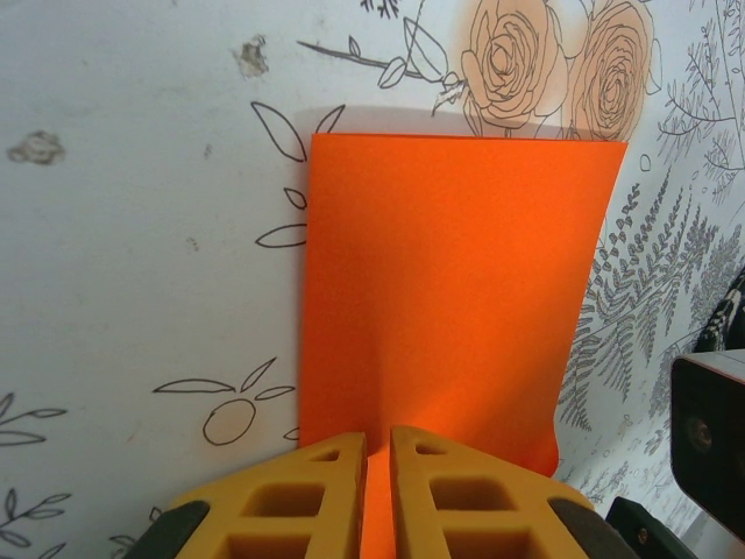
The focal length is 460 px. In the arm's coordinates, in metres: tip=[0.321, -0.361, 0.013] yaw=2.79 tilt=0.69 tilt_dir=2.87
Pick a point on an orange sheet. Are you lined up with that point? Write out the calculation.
Orange sheet: pixel (451, 245)
Spot straight below the gripper: (370, 445)
Gap right in the picture ≈ 0.020 m
Gap up in the picture ≈ 0.039 m
Picture right, in the arm's axes = (cos(yaw), sin(yaw)) = (cos(2.79), sin(2.79)) = (-0.939, 0.344)
Picture up, in the arm's axes = (-sin(yaw), cos(yaw)) = (-0.344, -0.939)
Move = gap right × picture right + gap up × picture up = 0.020 × (-0.939, 0.344) + 0.039 × (-0.344, -0.939) = (-0.032, -0.030) m
Target = tip + move = (0.321, -0.361) + (-0.032, -0.030) = (0.289, -0.391) m
Distance to move = √((-0.032)² + (-0.030)²) = 0.044 m
Lined up (within 0.02 m)? 0.044 ≥ 0.02, so no
